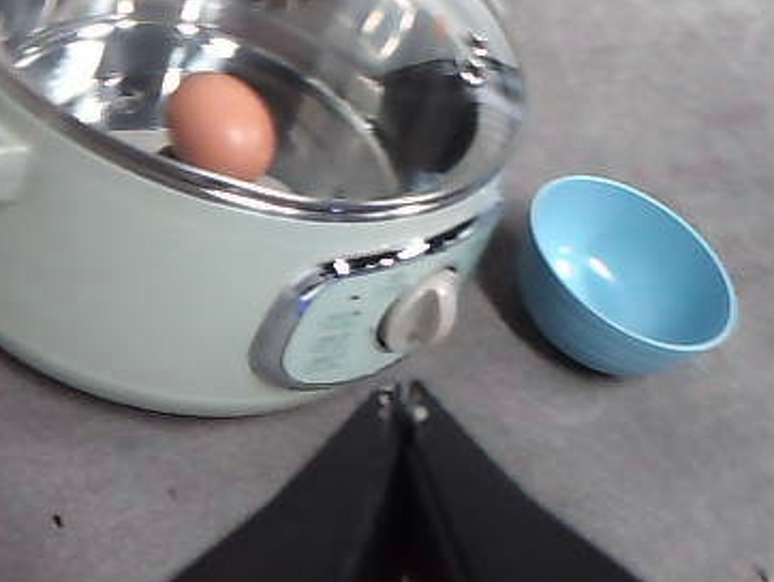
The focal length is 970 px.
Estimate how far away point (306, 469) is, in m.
0.103
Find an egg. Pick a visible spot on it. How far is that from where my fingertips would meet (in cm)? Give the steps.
Where the fingertips would meet: at (400, 413), depth ~ 13.3 cm
Egg: at (221, 123), depth ~ 42.0 cm
Ahead = object depth - fingertip depth = 42.0 - 13.3 = 28.7 cm
Right of the fingertips ~ -7.8 cm
Down from the fingertips ~ -6.8 cm
Distance = sqrt(ahead**2 + right**2 + down**2) = sqrt(28.7**2 + (-7.8)**2 + (-6.8)**2) = 30.5 cm
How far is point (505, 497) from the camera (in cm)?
9.7
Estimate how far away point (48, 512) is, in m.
0.352
